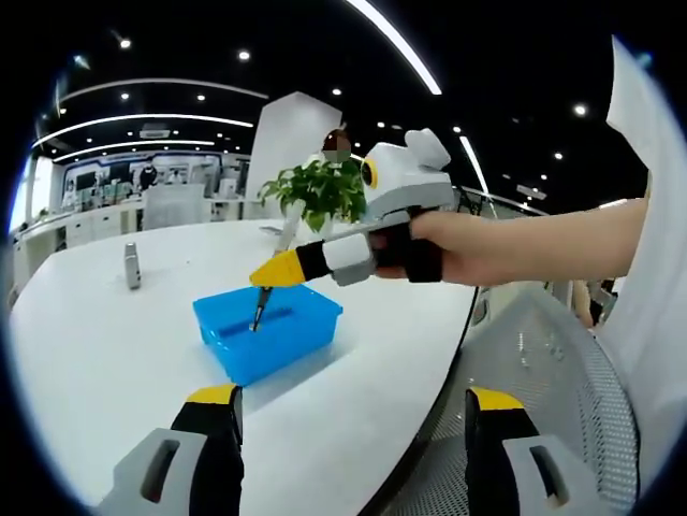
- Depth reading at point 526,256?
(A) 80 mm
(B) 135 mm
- (B) 135 mm
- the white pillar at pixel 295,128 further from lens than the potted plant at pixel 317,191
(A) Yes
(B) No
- (A) Yes
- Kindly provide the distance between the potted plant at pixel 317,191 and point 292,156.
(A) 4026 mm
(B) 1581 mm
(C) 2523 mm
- (C) 2523 mm
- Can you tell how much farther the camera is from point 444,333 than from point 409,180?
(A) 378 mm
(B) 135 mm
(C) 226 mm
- (C) 226 mm
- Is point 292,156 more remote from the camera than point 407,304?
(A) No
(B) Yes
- (B) Yes
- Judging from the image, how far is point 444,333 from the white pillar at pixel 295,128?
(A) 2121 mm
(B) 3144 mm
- (B) 3144 mm
